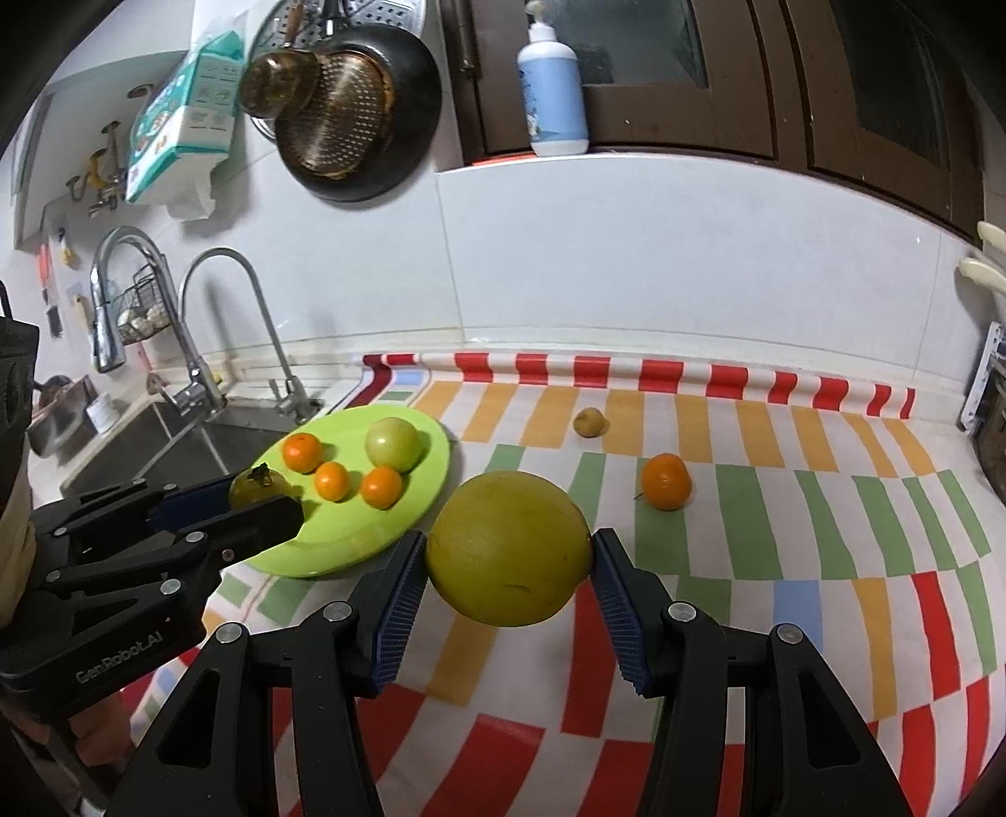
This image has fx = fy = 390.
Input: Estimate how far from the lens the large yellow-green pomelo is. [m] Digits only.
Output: 0.098
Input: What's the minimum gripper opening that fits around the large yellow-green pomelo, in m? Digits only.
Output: 0.045
